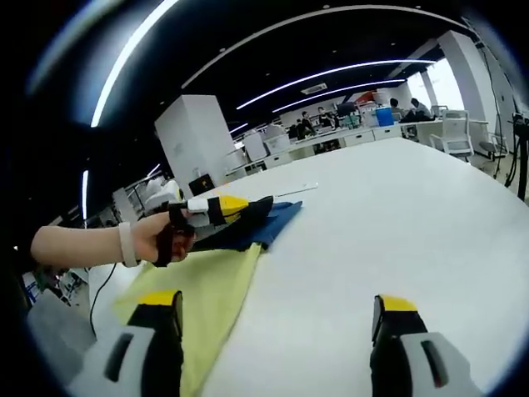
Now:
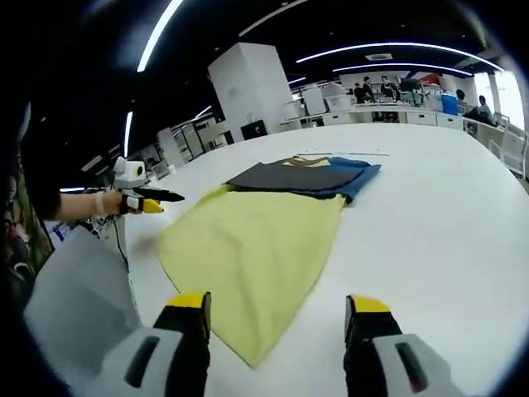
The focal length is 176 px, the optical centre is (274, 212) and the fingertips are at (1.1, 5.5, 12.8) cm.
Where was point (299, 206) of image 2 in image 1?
[221, 261]
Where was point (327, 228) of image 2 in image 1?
[242, 279]
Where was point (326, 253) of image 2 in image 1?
[241, 302]
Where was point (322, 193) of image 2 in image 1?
[241, 244]
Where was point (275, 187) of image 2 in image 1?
[200, 247]
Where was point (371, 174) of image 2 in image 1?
[292, 213]
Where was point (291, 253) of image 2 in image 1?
[211, 307]
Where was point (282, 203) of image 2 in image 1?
[208, 260]
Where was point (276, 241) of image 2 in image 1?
[199, 298]
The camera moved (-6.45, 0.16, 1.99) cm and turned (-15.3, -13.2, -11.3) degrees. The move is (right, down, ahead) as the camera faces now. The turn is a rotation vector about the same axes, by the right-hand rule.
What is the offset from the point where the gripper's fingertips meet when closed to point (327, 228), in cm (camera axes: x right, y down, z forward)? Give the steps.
In image 1: (242, 279)
Lens distortion: too large to triangulate
Depth ≈ 20.5 cm
Right of the camera ≈ 6.4 cm
Down from the camera ≈ 2.0 cm
Offset = (right, down, depth) - fingertips = (6.4, 2.0, 20.5) - (1.1, 5.5, 12.8) = (5.3, -3.5, 7.7) cm
Between the fingers? no
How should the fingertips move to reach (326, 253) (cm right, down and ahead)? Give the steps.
In image 1: (241, 302)
Lens distortion: too large to triangulate
Depth ≈ 18.0 cm
Right of the camera ≈ 5.6 cm
Down from the camera ≈ 4.3 cm
Offset = (right, down, depth) - fingertips = (5.6, 4.3, 18.0) - (1.1, 5.5, 12.8) = (4.5, -1.2, 5.2) cm
Between the fingers? no
